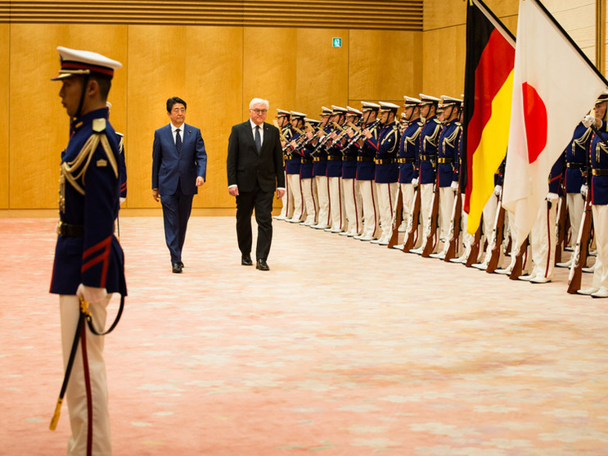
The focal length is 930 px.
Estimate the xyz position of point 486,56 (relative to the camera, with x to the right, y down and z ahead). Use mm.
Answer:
(1157, -1090, 5897)

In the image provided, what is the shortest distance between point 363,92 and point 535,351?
44.5 ft

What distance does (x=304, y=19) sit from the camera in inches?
726

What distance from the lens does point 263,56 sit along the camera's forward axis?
18.2 meters

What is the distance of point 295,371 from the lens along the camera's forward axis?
500 centimetres

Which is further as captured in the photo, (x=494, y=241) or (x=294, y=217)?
(x=294, y=217)

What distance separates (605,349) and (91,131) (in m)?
3.59

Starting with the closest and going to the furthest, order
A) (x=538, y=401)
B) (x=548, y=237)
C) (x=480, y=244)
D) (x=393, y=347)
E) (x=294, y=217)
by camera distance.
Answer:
(x=538, y=401)
(x=393, y=347)
(x=548, y=237)
(x=480, y=244)
(x=294, y=217)

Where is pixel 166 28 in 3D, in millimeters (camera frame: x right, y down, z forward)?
(-2636, -3829, 17914)

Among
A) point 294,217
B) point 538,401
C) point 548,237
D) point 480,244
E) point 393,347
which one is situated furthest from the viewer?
point 294,217

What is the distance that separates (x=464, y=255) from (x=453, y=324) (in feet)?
13.4

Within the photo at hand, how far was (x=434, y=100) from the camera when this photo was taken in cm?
1114

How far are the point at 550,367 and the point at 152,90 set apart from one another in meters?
13.8

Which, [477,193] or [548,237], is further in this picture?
[548,237]

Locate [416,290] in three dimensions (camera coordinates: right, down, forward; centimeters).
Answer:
(99, 55, 816)

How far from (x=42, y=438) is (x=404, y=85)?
15.8 m

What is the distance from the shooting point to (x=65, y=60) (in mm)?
3394

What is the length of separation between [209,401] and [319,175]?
35.3ft

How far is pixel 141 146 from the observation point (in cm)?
1770

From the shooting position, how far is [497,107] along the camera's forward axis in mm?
5872

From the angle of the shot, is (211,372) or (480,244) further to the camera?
(480,244)

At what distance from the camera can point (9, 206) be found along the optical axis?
1734 centimetres

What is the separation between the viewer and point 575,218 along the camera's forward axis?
10.0m
